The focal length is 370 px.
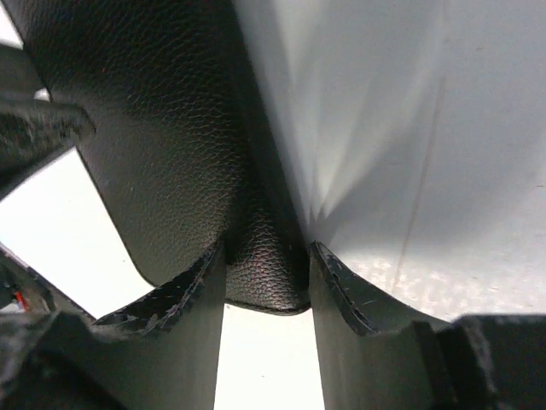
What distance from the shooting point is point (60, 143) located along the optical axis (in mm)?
130

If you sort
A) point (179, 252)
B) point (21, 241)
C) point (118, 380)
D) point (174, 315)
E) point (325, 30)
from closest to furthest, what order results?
point (118, 380), point (174, 315), point (325, 30), point (179, 252), point (21, 241)

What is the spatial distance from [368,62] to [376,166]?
0.03 meters

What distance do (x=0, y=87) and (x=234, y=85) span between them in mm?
112

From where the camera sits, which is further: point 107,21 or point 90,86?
point 90,86

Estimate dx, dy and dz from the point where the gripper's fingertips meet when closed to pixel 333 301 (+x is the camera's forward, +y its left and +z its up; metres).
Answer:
(-0.062, -0.016, -0.005)

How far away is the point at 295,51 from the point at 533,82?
0.07 meters

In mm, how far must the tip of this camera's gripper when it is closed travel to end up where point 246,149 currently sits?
43

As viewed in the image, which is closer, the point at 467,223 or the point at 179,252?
the point at 467,223

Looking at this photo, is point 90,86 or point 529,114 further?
point 90,86

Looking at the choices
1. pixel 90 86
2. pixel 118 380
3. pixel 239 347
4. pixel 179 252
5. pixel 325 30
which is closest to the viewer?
pixel 118 380

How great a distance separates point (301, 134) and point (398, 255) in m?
0.06

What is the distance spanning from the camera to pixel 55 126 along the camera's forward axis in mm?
126

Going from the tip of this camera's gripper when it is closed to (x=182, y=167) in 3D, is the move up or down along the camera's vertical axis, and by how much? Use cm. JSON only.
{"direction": "up", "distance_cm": 3.3}

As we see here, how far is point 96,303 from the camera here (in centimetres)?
33.9

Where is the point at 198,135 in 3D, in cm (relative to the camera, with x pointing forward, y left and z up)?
(13.6, 2.8, 2.6)

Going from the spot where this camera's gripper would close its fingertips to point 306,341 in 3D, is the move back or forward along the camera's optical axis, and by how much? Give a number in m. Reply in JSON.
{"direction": "forward", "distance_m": 0.034}

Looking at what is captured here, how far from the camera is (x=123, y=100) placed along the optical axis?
148 mm

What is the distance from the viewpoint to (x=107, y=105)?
0.506 feet

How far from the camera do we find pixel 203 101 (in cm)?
12.8

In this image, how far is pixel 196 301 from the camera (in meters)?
0.09

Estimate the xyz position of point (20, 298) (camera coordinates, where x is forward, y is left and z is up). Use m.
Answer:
(0.449, 0.314, -0.116)

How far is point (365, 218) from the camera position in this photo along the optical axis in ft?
0.43

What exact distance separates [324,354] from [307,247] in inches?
2.09

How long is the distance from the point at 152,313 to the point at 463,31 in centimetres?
9.9

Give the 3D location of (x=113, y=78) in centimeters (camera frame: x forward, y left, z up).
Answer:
(14.5, 6.4, 5.0)

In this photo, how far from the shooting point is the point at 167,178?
0.514ft
